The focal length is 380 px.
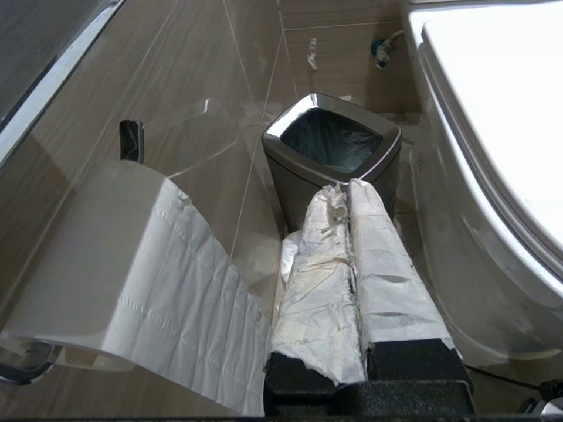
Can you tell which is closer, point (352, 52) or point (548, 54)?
point (548, 54)

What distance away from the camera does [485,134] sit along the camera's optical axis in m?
0.394

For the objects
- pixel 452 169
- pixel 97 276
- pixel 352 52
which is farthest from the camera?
pixel 352 52

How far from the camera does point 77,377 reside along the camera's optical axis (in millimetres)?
299

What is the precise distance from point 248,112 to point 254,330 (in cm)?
42.2

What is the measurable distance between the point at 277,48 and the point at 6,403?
2.715 feet

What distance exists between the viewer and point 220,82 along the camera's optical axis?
0.556 meters

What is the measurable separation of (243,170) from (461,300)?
450mm

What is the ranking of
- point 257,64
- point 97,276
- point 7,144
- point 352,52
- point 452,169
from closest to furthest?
point 7,144 → point 97,276 → point 452,169 → point 257,64 → point 352,52

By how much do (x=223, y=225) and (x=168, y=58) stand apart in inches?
9.47

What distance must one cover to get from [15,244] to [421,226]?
2.504 feet

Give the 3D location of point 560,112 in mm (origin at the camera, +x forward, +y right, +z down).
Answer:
(406, 316, -112)

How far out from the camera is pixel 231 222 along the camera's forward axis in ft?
1.942

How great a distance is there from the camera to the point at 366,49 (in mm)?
949

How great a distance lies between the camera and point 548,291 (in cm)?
33.5

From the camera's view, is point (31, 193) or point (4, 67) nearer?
point (4, 67)

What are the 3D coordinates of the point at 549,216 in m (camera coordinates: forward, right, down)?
(0.330, 0.246, 0.005)

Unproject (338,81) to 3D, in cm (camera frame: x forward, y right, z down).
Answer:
(103.8, 15.8, -35.6)

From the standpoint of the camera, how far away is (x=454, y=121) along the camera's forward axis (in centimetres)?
44.1

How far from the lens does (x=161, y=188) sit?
0.230 metres

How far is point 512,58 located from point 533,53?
0.031 m

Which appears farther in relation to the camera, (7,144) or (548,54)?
(548,54)

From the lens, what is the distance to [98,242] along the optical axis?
0.663 ft
